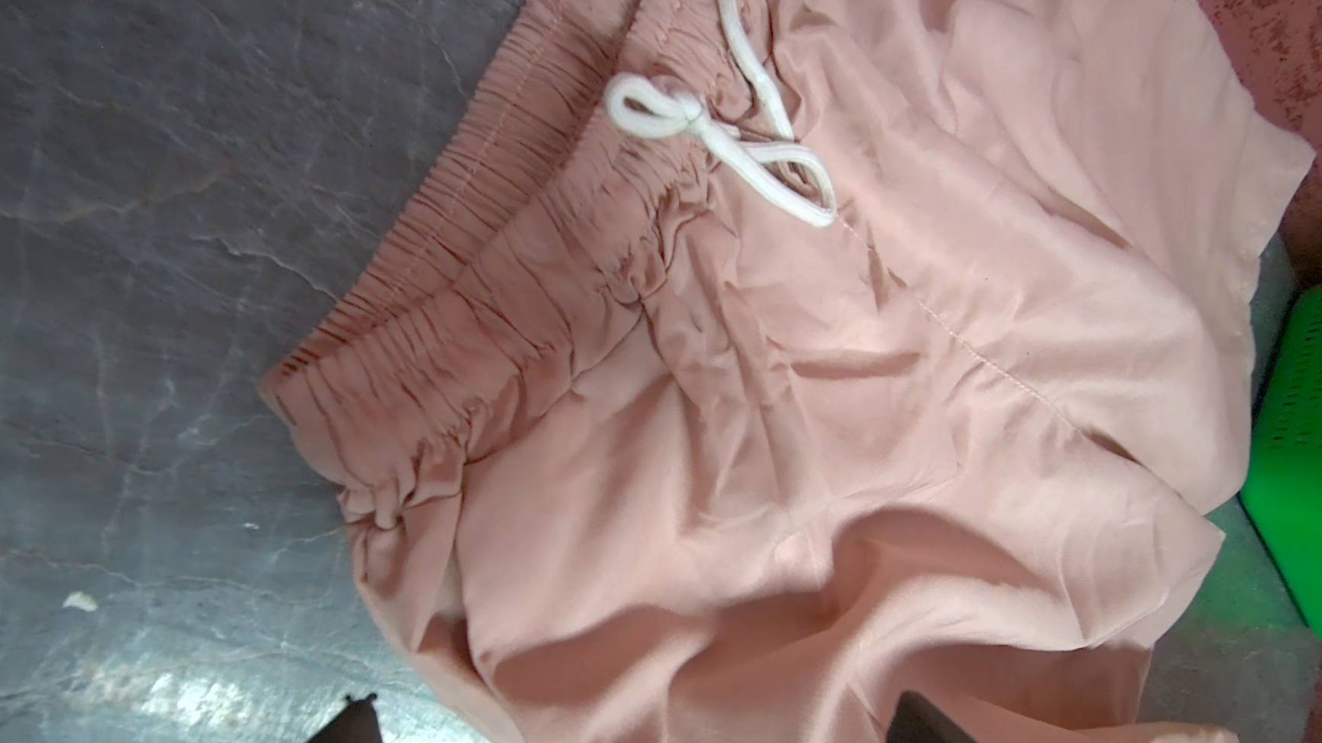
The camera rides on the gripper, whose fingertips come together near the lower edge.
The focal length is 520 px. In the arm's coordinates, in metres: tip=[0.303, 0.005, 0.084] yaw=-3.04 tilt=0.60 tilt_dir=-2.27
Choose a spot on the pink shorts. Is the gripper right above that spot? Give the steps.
Pink shorts: at (751, 470)
Spot straight below the gripper: (539, 613)
Offset right in the picture ~ 0.070 m
Offset up in the picture ~ 0.034 m
Picture right, in the arm's axes = (cos(yaw), sin(yaw)) = (cos(-3.04), sin(-3.04)) = (-0.995, -0.101)
Picture up, in the arm's axes = (-sin(yaw), cos(yaw)) = (0.101, -0.995)
Move = offset right * picture right + offset up * picture up = 0.070 * (-0.995, -0.101) + 0.034 * (0.101, -0.995) = (-0.066, -0.041) m
New position = tip + move = (0.303, 0.005) + (-0.066, -0.041) = (0.237, -0.036) m
Distance to move = sqrt((-0.066)**2 + (-0.041)**2) = 0.078 m
Lined up (within 0.02 m)? 0.078 >= 0.02, so no
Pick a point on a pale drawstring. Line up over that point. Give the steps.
Pale drawstring: at (649, 114)
Spot straight below the gripper: (539, 613)
Offset right in the picture ~ 0.035 m
Offset up in the picture ~ 0.134 m
Picture right, in the arm's axes = (cos(yaw), sin(yaw)) = (cos(-3.04), sin(-3.04)) = (-0.995, -0.101)
Picture up, in the arm's axes = (-sin(yaw), cos(yaw)) = (0.101, -0.995)
Move = offset right * picture right + offset up * picture up = 0.035 * (-0.995, -0.101) + 0.134 * (0.101, -0.995) = (-0.021, -0.137) m
New position = tip + move = (0.303, 0.005) + (-0.021, -0.137) = (0.282, -0.132) m
Distance to move = sqrt((-0.021)**2 + (-0.137)**2) = 0.139 m
Lined up before the move (within 0.02 m)? 0.139 >= 0.02, so no
